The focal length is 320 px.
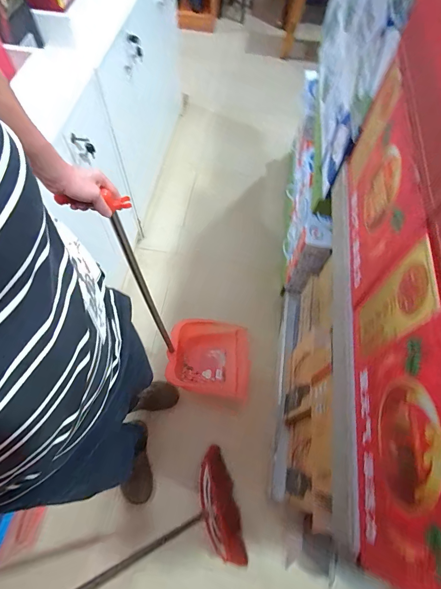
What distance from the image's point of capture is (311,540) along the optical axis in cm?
106.0

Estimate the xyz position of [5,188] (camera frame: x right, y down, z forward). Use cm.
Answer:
(-13.9, -6.9, 20.9)

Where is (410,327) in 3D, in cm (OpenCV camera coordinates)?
(24.3, 4.2, 41.2)

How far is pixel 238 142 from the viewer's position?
228.8cm

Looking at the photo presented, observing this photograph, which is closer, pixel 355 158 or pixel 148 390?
pixel 355 158

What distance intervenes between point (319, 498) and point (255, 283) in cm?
100.7

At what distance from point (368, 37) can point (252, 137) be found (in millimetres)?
1547

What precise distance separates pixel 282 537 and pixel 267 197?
5.273 ft

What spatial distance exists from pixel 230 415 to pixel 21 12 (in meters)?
1.517

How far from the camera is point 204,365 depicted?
1.215 metres

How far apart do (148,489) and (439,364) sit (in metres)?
1.089

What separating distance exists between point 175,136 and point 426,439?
243.2 centimetres

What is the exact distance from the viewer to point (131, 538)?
1.127m

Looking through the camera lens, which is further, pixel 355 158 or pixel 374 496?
pixel 355 158

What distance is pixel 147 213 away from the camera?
7.026 feet

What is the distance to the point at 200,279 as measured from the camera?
68.97 inches

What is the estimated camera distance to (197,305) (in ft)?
5.478

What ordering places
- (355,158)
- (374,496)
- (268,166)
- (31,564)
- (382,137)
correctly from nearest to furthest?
(374,496), (382,137), (355,158), (31,564), (268,166)

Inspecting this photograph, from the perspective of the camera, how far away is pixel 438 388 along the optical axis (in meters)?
0.344

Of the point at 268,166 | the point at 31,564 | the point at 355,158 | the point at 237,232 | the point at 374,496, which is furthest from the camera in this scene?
the point at 268,166

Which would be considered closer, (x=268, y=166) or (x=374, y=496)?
(x=374, y=496)

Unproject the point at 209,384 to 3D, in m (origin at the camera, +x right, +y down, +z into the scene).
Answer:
(-0.041, 0.322, 1.158)

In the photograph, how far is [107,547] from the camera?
1138 millimetres
